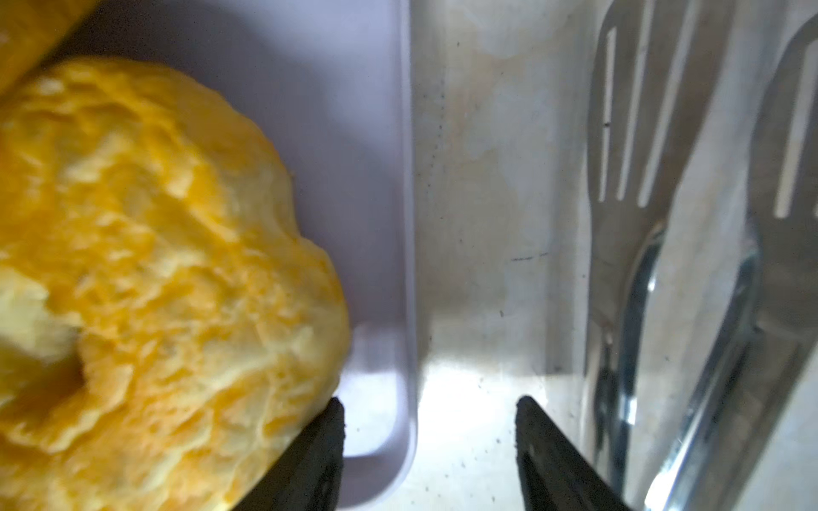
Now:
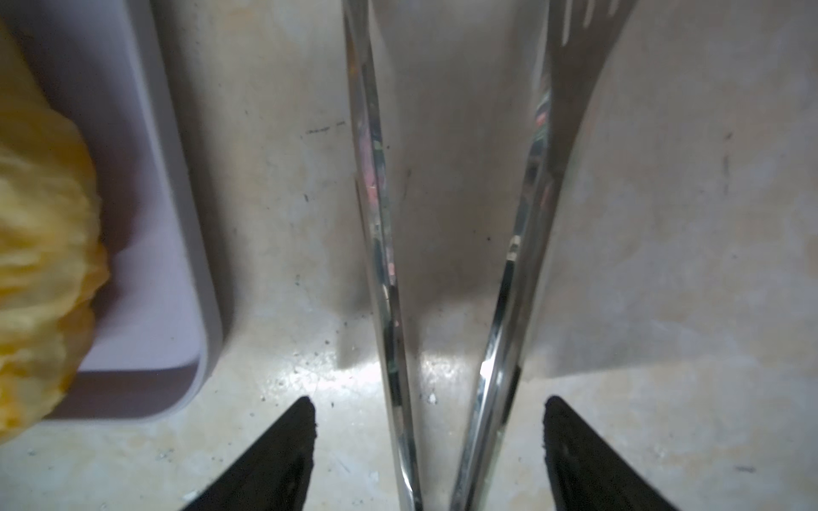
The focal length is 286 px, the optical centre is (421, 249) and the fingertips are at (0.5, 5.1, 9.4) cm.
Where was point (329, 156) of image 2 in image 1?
[529, 280]
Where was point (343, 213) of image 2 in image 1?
[533, 328]
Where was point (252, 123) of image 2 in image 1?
[464, 250]
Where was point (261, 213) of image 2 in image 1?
[457, 324]
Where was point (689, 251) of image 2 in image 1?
out of view
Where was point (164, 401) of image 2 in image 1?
[378, 484]
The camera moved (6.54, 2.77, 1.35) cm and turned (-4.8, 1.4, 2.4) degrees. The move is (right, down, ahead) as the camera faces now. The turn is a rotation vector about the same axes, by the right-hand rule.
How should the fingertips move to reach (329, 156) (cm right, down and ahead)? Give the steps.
In image 1: (529, 280)
Lens distortion: small
Corrected for the turn = (529, 280) rotated by (4.8, -1.4, -2.4) degrees = (521, 251)
Parallax in x = 521 - 329 = 192 px
Pixels from centre = 521 - 421 = 100 px
Depth = (focal length × move right - pixels from centre × move ahead) / parallax = (286 × 6.54 - 100 × 1.35) / 192 = (1870.44 - 135) / 192 = 1735.44 / 192 = 9.0 cm
Right of the camera = (x - centre x) × depth / focal length = (329 - 421) × 9.0 / 286 = -2.9 cm
Down from the camera = (y - centre y) × depth / focal length = (156 - 249) × 9.0 / 286 = -2.9 cm
From the fingertips = (right, down, depth) - fingertips = (-2.9, -2.9, 9.0) - (0.5, 5.1, 9.4) = (-3.4, -8.0, -0.4) cm
Between the fingers? no
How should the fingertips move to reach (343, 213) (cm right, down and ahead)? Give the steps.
In image 1: (533, 328)
Lens distortion: small
Corrected for the turn = (533, 328) rotated by (4.8, -1.4, -2.4) degrees = (526, 298)
Parallax in x = 526 - 343 = 183 px
Pixels from centre = 526 - 421 = 105 px
Depth = (focal length × move right - pixels from centre × move ahead) / parallax = (286 × 6.54 - 105 × 1.35) / 183 = (1870.44 - 141.75) / 183 = 1728.69 / 183 = 9.4 cm
Right of the camera = (x - centre x) × depth / focal length = (343 - 421) × 9.4 / 286 = -2.6 cm
Down from the camera = (y - centre y) × depth / focal length = (213 - 249) × 9.4 / 286 = -1.2 cm
From the fingertips = (right, down, depth) - fingertips = (-2.6, -1.2, 9.4) - (0.5, 5.1, 9.4) = (-3.1, -6.3, 0.0) cm
Between the fingers? no
